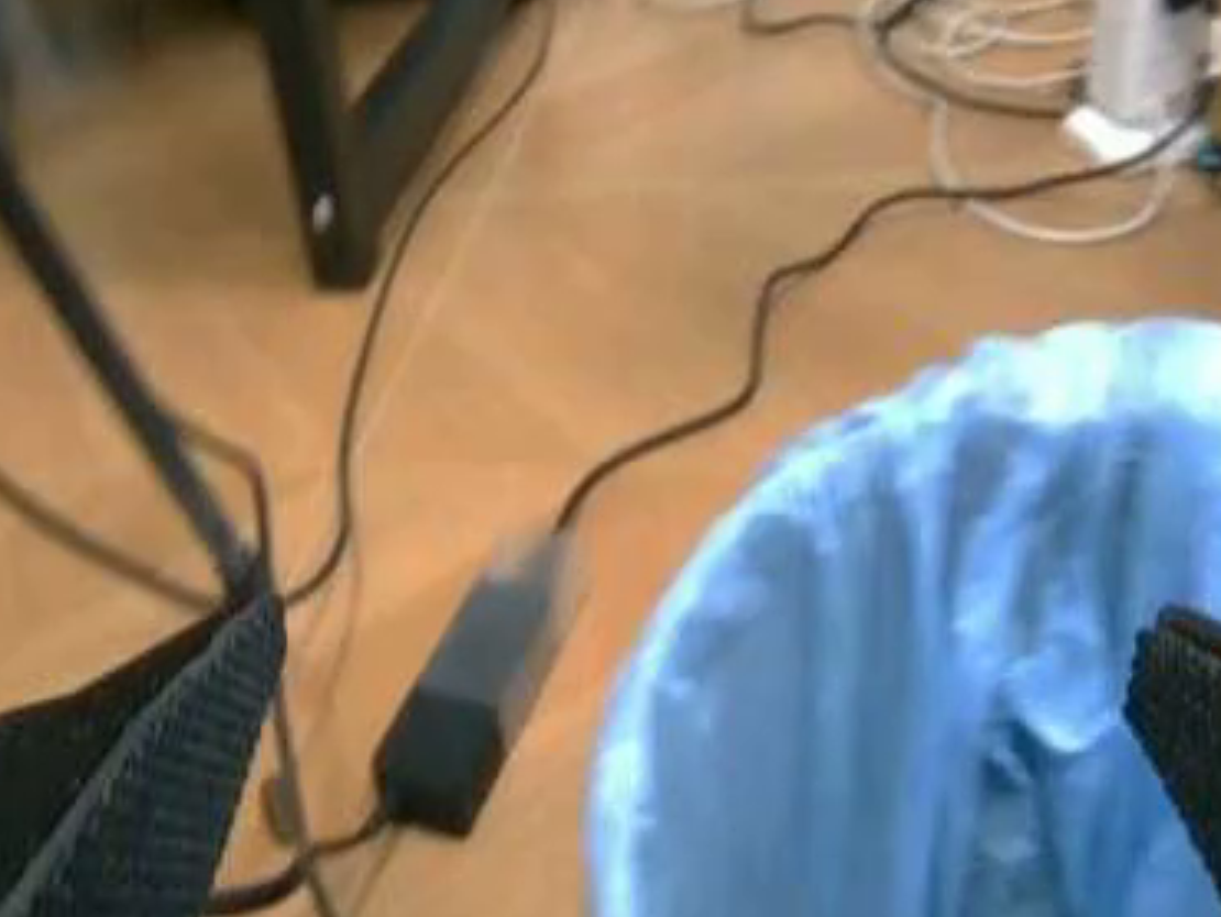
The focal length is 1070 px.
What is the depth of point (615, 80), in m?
1.247
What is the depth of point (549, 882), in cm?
53.3
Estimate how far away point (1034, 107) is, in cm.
106.2
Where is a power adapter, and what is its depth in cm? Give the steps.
Position in the image: (450, 737)
Endpoints: (434, 655), (531, 704)
Size in the image = √((531 − 434)² + (704 − 655)²) = 109 px
True size ≈ 5.8 cm
Distance from the camera = focal length × true size ÷ size in the image = 1070 × 5.8 ÷ 109 = 56.9 cm
